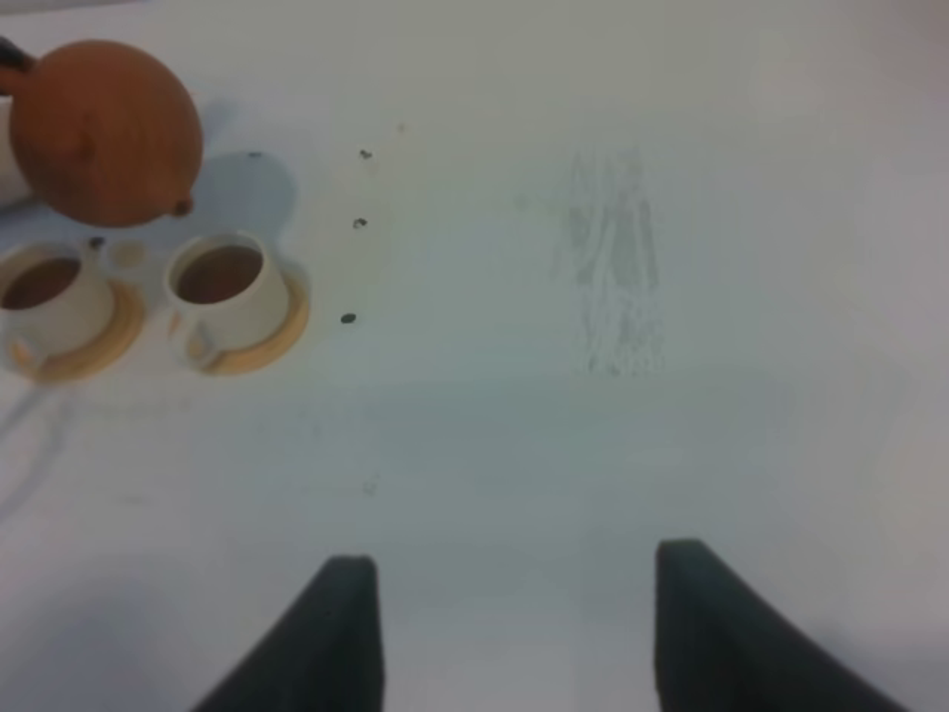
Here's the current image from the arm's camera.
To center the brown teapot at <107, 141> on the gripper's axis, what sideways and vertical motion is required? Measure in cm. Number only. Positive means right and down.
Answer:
-17.1, -1.0
